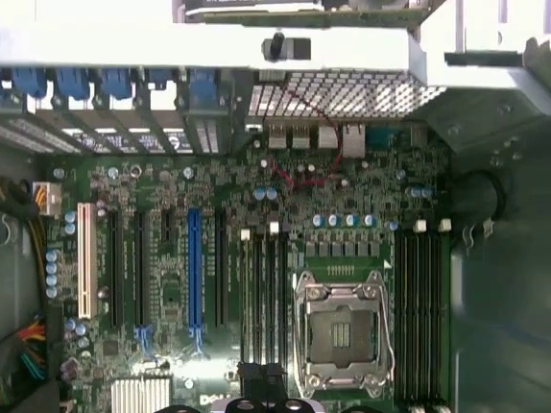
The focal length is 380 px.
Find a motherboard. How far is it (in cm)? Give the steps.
Pixel: (285, 254)
Opposite edges: (47, 290), (447, 276)
Span in the image = √((447 − 47)² + (290 − 276)²) = 400 px
Real span ≈ 31.7 cm
Distance from the camera = focal length × real span / span in the image = 380 × 31.7 / 400 = 30.1 cm
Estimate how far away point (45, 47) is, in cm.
14.5
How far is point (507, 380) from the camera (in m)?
0.25
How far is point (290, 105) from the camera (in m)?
0.24
